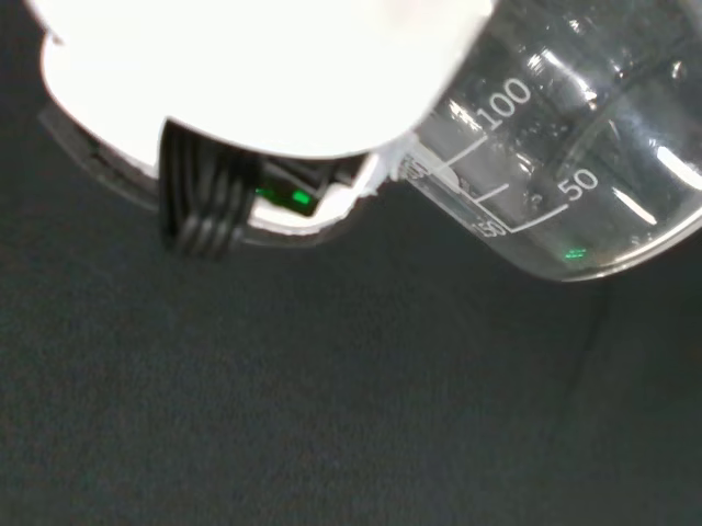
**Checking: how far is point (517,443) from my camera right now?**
34.8 cm

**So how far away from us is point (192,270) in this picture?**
26.7 cm

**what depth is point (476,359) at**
33.0 cm

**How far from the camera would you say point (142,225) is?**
25.7 cm

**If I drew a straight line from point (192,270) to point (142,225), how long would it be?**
2.6 cm

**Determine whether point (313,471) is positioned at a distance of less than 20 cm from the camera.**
nope

